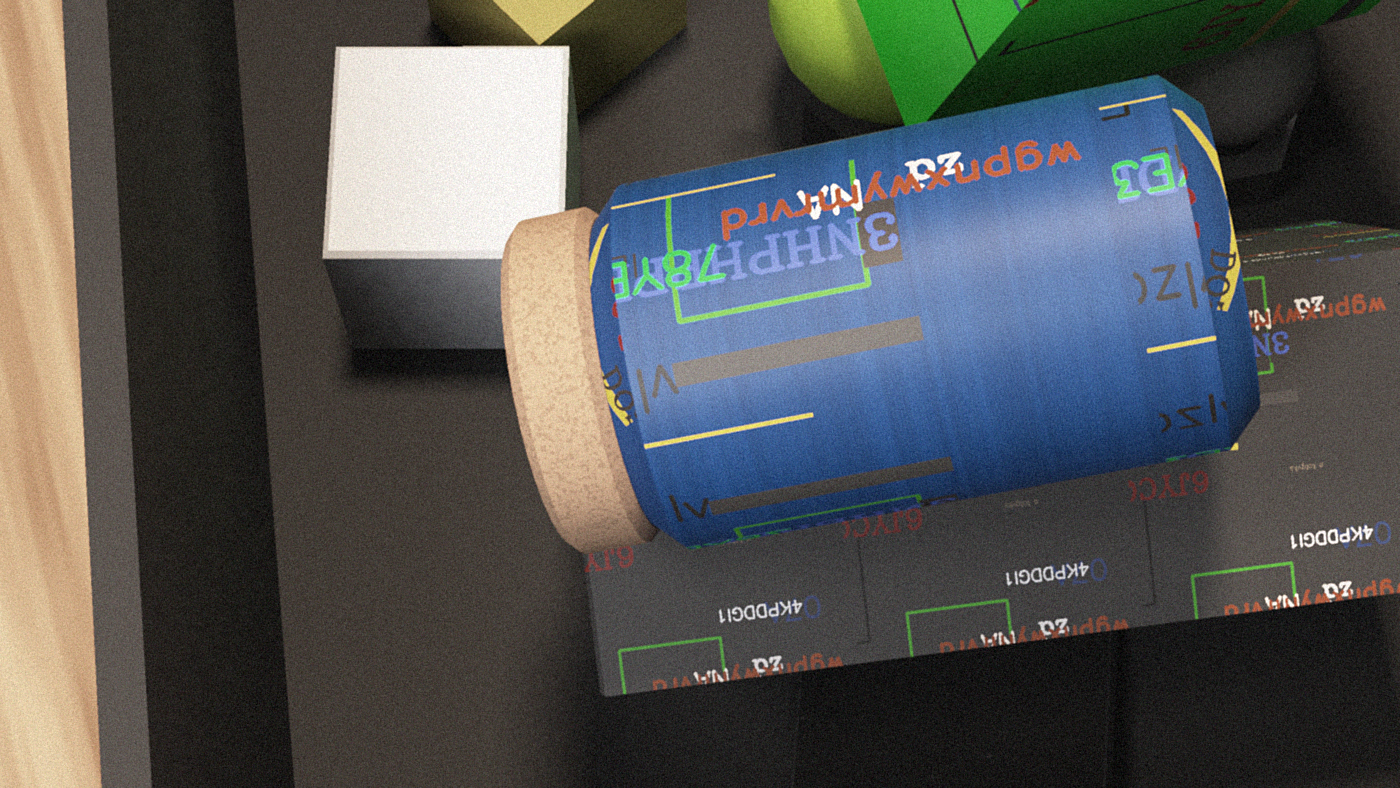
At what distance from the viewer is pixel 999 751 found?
0.578 metres

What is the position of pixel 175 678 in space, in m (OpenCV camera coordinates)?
(-0.087, 0.047, 0.453)

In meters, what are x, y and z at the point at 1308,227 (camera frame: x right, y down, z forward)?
(0.130, -0.036, 0.586)

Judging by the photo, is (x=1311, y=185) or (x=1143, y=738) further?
(x=1311, y=185)

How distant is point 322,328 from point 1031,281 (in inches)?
9.61

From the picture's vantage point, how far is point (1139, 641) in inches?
23.57

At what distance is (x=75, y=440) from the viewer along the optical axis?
2.044 ft

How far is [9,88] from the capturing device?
65.7 centimetres

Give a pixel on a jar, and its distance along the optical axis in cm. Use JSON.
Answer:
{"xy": [883, 322], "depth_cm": 43.2}

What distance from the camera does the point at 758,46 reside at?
65.6 cm

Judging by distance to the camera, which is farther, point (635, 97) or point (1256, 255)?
point (635, 97)

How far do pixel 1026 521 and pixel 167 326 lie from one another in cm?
16.1

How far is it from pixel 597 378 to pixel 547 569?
171 mm

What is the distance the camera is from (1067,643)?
1.925ft

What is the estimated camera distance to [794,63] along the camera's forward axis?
599 millimetres

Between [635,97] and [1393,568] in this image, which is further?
[635,97]

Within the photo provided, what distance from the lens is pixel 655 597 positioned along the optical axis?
505 mm

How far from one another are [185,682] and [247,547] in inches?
3.98
